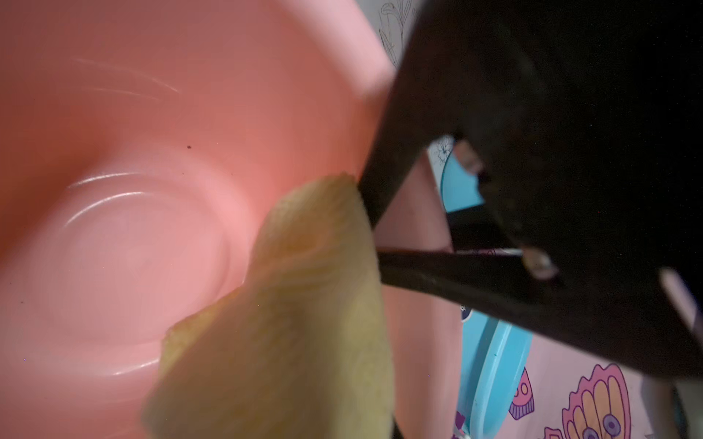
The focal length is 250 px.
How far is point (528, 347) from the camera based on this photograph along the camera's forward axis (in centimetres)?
41.2

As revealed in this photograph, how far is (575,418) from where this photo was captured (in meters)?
0.408

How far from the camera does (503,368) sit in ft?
1.341

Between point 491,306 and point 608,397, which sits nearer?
point 491,306

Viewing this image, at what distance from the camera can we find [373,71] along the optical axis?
0.065 m

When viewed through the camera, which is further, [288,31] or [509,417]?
[509,417]

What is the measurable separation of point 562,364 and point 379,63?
61.5cm

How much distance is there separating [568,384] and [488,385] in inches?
11.86

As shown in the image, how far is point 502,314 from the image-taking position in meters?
0.064

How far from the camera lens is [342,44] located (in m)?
0.063

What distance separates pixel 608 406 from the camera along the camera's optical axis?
39.6cm

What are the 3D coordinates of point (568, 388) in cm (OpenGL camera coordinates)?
(38.7, -28.1, -42.9)

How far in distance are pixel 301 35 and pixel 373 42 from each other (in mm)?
19

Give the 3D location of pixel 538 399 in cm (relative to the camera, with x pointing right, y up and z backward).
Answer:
(34.5, -30.6, -44.0)

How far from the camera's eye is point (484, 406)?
274 mm
